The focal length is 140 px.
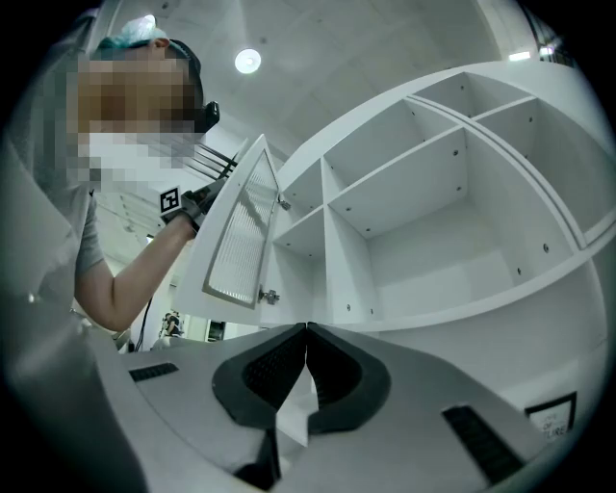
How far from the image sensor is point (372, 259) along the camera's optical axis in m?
0.487

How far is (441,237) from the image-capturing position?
0.337 meters

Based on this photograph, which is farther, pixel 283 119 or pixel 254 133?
pixel 283 119

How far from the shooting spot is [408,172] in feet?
0.932

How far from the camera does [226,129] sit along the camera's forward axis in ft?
8.430

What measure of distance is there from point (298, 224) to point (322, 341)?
42.2cm

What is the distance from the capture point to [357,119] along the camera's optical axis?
3.272 feet

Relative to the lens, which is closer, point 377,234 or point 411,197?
point 411,197

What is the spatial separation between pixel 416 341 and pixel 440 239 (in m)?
0.295

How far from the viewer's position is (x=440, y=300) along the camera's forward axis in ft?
0.949

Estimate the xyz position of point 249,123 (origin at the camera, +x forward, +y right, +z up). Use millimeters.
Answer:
(2661, -1393, 2980)

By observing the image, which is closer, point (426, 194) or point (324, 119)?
point (426, 194)

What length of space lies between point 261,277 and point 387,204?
456mm

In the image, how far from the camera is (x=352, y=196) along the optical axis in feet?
1.198

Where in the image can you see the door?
(237, 237)

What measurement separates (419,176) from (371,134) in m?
0.312

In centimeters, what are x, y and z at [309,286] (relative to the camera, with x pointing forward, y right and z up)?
(62.5, 0.3, -16.2)

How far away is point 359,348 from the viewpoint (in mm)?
68
